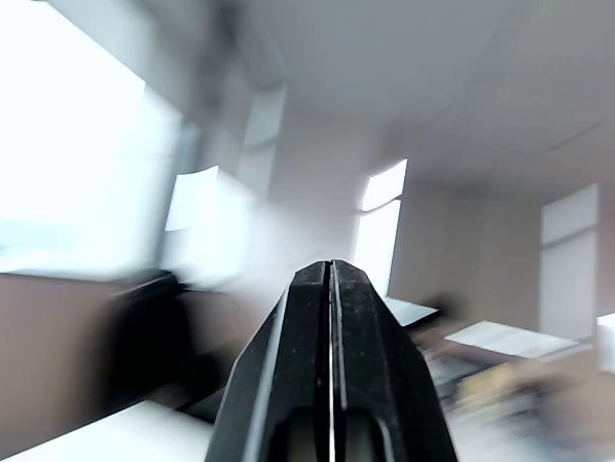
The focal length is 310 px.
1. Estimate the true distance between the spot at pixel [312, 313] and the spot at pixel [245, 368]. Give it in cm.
1.7
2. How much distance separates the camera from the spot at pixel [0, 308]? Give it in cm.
99.6
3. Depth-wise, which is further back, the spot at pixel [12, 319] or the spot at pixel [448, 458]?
spot at pixel [12, 319]
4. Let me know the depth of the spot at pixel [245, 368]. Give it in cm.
5.9
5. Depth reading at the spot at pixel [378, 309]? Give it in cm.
6.7
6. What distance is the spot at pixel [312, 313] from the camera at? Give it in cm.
6.6
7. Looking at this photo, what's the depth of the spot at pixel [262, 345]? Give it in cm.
6.2
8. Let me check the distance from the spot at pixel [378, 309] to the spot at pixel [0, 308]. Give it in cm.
136.1
